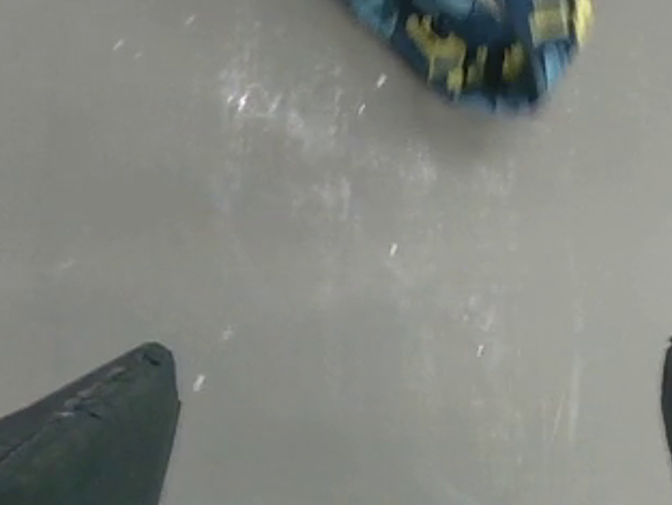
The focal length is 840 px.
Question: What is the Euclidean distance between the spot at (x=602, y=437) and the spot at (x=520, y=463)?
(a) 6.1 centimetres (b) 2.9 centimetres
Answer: b

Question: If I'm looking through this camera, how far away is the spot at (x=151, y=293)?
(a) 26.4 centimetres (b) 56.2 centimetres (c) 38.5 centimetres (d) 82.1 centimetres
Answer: a

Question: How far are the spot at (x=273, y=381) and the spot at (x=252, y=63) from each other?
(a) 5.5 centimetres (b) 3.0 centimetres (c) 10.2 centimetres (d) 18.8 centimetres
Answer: c

